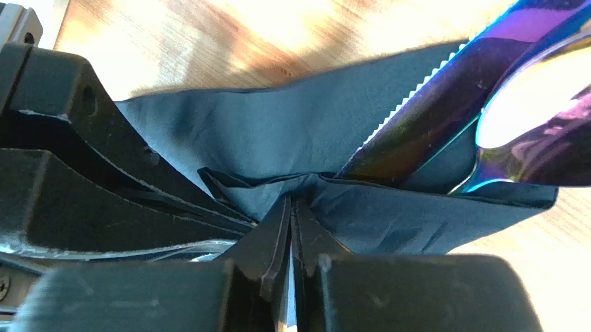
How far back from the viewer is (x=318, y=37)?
10.8 cm

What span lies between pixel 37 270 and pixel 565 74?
14.6cm

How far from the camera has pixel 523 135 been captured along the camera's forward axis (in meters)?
0.084

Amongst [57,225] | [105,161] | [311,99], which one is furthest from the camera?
[311,99]

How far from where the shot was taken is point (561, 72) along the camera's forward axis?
74 millimetres

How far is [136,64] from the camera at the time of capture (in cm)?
15.9

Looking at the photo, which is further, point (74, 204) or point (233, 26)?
point (233, 26)

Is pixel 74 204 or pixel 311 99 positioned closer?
pixel 74 204

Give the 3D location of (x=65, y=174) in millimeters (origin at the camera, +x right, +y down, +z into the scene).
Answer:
(-55, 2, 75)

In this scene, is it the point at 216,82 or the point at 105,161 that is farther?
the point at 216,82

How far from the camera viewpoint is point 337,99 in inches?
4.40

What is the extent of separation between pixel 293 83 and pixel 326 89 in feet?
0.046

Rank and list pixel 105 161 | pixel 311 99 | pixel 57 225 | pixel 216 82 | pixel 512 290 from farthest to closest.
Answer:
pixel 216 82 > pixel 311 99 > pixel 105 161 > pixel 57 225 > pixel 512 290

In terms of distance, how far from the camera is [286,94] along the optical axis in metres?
0.121

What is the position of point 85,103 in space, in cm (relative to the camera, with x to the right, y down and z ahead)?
(-5.6, -1.7, 8.4)

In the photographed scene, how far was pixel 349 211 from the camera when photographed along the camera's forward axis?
0.126 meters

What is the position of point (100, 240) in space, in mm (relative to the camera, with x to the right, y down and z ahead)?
(-54, 21, 87)

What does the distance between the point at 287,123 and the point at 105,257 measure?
7.5 centimetres

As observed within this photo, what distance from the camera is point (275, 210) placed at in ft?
0.406

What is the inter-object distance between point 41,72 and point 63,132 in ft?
0.050

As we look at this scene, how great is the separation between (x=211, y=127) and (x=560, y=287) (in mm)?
147

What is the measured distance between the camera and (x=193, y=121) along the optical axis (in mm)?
149

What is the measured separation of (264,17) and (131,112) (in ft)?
0.312
